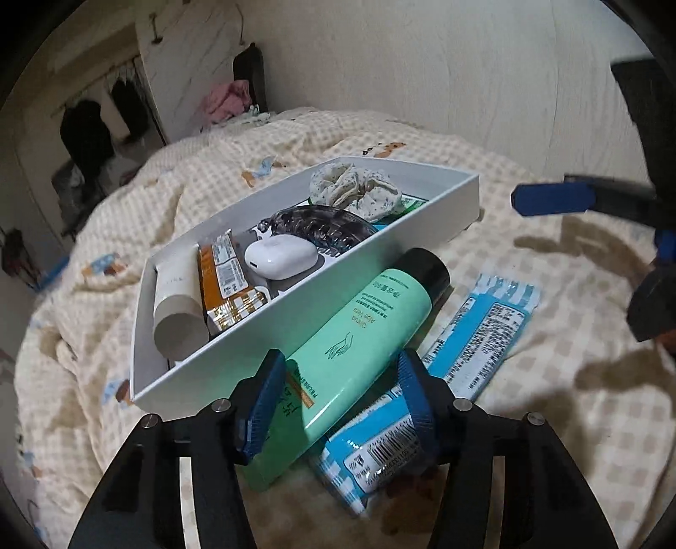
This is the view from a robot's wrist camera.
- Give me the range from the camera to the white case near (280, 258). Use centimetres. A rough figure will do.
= 17
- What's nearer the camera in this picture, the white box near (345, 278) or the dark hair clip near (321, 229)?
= white box
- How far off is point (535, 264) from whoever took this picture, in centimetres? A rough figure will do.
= 16
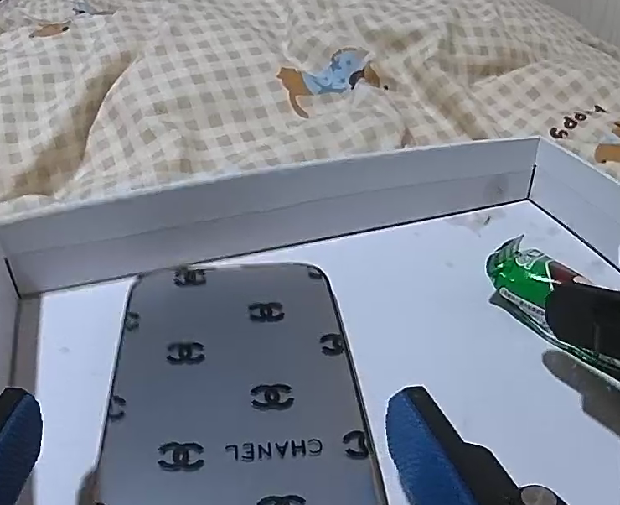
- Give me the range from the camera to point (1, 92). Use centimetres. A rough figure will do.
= 24
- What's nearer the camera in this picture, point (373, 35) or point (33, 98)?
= point (33, 98)
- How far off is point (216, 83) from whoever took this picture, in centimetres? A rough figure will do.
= 27
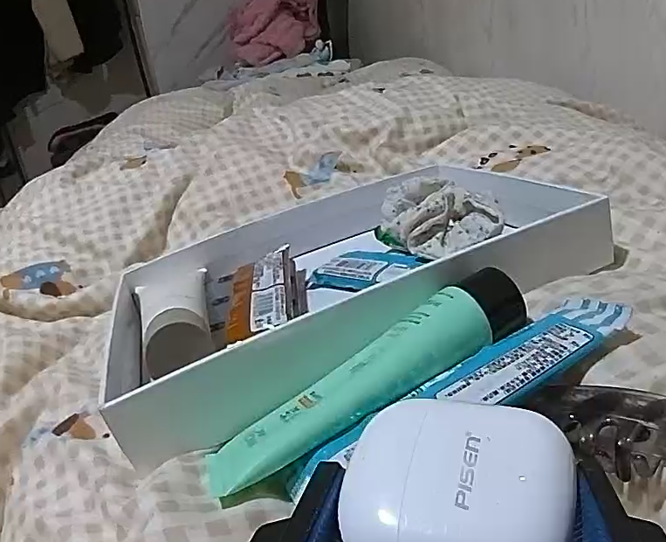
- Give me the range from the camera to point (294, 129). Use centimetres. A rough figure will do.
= 56
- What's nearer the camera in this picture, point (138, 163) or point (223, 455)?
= point (223, 455)
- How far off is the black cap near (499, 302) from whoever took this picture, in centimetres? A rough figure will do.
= 21
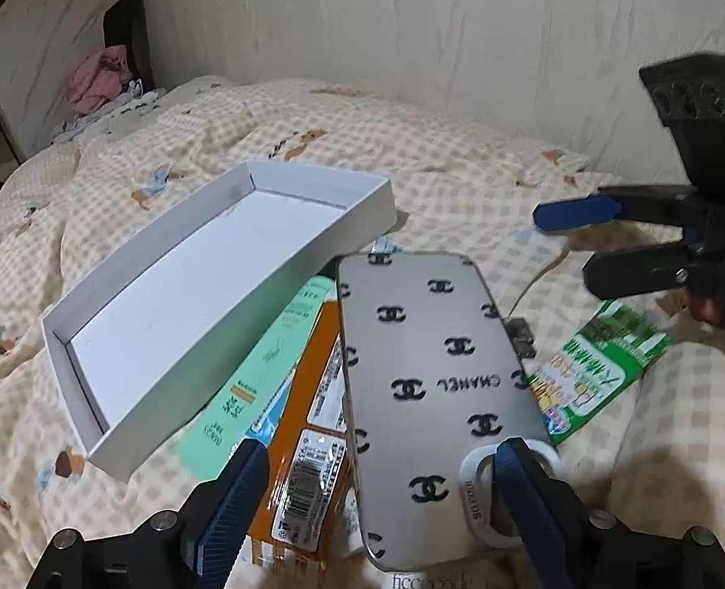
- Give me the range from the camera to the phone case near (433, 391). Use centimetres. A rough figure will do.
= 13
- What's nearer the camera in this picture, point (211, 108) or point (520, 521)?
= point (520, 521)
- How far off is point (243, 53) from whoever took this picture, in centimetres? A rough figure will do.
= 75
